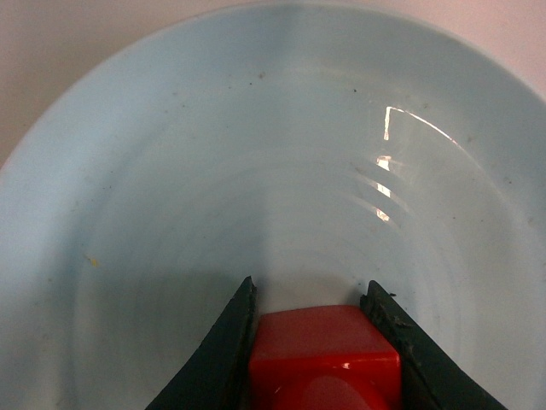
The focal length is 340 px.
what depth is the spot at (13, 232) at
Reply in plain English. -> From the lens, the spot at (13, 232) is about 9.5 centimetres away.
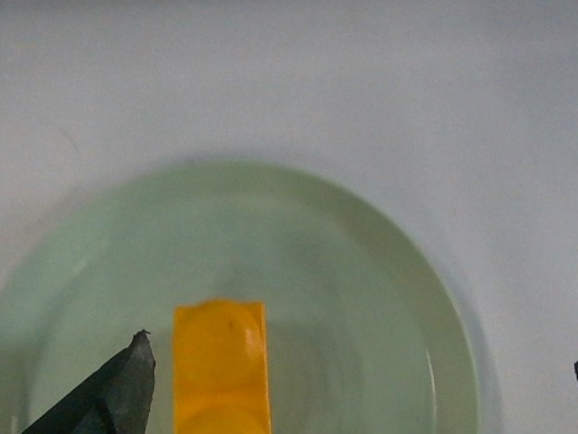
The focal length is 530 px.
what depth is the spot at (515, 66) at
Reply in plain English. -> From the lens, the spot at (515, 66) is about 27.1 centimetres away.
